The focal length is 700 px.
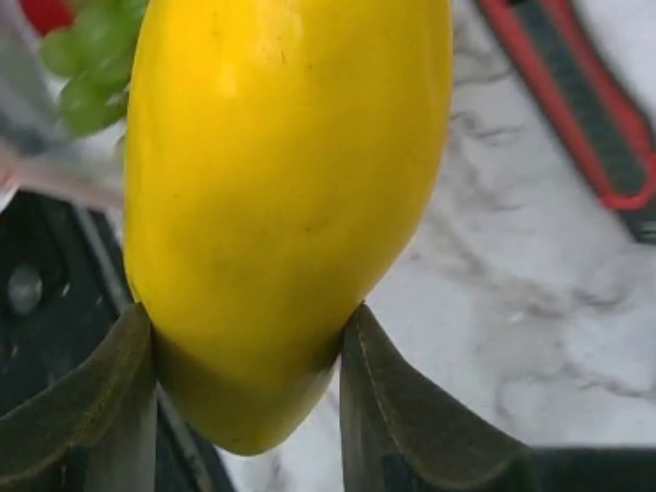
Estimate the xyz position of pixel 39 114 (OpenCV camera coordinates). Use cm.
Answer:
(-10.8, -4.9, 25.1)

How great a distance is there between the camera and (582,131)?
26.7cm

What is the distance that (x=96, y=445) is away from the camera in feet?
0.251

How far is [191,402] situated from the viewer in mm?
135

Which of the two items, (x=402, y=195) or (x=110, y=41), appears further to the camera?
(x=110, y=41)

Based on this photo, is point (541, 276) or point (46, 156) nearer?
point (46, 156)

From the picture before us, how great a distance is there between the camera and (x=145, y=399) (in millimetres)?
102

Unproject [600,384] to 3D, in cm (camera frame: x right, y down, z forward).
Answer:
(10.7, 5.5, 28.1)

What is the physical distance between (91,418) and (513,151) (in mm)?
243

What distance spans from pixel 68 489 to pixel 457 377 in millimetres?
257

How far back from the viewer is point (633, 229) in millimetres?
262

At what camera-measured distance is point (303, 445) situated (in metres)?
0.346

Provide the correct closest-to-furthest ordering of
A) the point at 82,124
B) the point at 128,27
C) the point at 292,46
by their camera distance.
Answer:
the point at 292,46
the point at 128,27
the point at 82,124

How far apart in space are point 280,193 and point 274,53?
2.0 cm

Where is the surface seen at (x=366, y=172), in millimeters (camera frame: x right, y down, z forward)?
(6, -11, 103)

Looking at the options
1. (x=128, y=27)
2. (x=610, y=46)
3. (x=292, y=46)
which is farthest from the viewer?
(x=610, y=46)

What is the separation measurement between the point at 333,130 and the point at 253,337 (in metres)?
0.042

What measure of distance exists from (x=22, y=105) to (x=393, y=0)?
0.640 feet

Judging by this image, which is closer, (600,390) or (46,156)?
(46,156)

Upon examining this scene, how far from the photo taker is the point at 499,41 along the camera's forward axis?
0.935 feet

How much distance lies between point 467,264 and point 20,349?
0.299 metres

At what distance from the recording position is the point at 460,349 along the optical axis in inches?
12.10

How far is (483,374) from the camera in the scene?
302 millimetres
